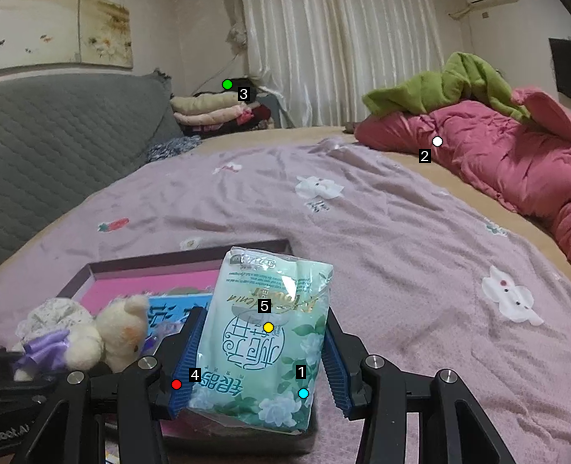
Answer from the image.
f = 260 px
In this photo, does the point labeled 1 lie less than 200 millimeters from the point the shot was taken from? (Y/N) Y
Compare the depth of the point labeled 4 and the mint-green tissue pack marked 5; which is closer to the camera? point labeled 4
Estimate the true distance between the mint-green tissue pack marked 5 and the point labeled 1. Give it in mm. 29
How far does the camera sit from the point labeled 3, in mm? 2300
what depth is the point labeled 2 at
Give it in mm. 679
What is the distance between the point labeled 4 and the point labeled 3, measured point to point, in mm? 2793
